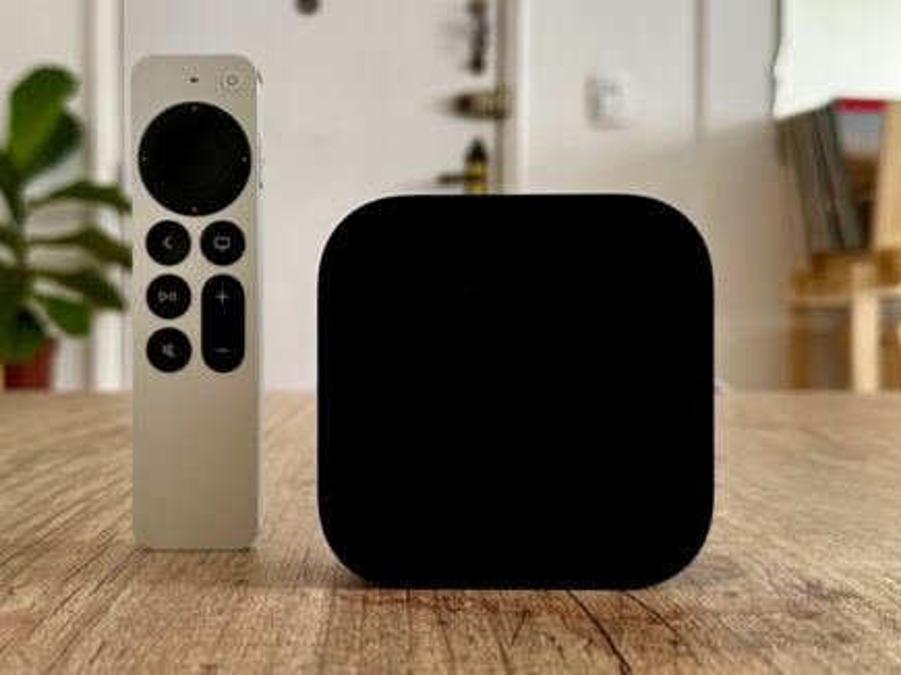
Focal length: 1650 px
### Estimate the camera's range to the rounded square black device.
16.5 in

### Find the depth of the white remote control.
16.8 in

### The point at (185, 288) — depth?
16.8 in

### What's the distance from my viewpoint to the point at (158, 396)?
16.8 in

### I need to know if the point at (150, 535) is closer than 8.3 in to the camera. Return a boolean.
false

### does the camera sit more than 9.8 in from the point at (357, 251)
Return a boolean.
true

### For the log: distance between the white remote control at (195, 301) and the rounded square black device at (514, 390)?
3.4 in

